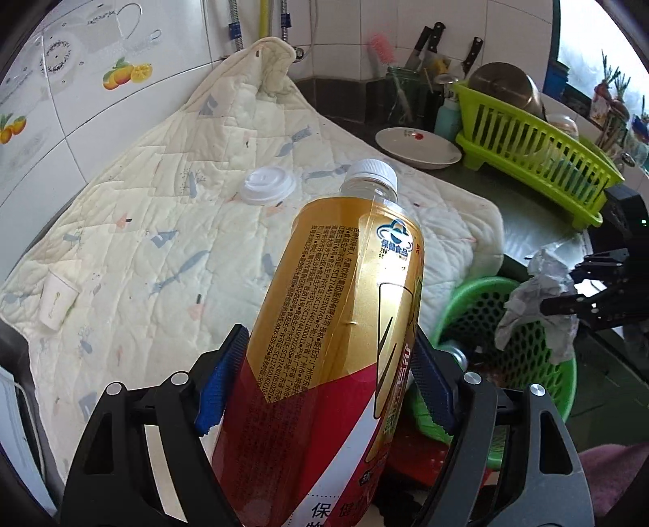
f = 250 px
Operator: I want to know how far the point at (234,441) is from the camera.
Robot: 6.7 centimeters
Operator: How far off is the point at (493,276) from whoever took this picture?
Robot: 31.2 centimeters
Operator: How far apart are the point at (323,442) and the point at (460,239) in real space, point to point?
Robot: 31.7 centimeters
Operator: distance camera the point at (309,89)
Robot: 58.8 centimeters
